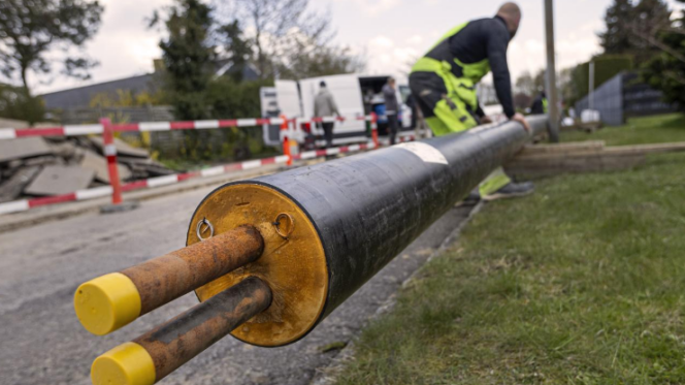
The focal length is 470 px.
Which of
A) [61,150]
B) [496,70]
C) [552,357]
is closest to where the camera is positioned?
[552,357]

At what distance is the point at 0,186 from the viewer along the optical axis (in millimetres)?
7686

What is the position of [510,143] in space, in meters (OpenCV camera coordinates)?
(1.14, -0.33, 3.16)

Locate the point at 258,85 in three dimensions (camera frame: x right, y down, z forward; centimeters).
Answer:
(-327, -418, 1828)

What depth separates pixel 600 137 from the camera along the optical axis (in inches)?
463

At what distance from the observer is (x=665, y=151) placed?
5662 mm

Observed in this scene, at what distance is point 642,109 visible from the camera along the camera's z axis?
20559 mm

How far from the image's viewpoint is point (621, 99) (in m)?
17.8

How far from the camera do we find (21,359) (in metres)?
2.08

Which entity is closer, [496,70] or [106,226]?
[496,70]

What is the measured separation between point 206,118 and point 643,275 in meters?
15.3

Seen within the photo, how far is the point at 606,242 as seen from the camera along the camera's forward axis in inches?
106

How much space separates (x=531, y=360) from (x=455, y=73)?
3314 millimetres

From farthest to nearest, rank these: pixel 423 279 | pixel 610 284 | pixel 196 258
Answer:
pixel 423 279, pixel 610 284, pixel 196 258

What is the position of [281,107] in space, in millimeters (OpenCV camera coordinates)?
(-1578, -2177, 12065)

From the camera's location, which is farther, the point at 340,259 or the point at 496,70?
the point at 496,70

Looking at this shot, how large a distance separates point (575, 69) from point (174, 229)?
3885 centimetres

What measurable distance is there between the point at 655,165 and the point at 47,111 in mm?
14123

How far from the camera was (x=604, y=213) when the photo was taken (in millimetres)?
3367

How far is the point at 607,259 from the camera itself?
2391mm

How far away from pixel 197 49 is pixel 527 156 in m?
13.3

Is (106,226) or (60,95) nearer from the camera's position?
(106,226)

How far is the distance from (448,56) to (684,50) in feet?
32.4
